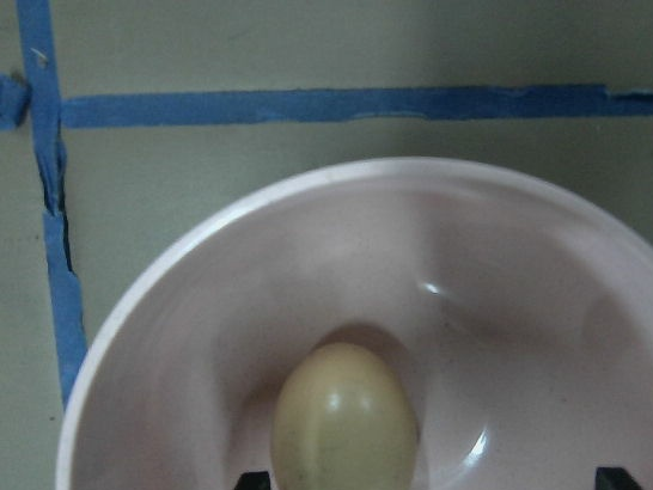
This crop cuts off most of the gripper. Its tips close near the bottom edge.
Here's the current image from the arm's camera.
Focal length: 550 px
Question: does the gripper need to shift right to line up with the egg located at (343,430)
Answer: no

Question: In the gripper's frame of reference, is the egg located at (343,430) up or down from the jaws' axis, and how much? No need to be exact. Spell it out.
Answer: twenty millimetres up

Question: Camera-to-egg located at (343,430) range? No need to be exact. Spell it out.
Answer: one hundred fifty millimetres

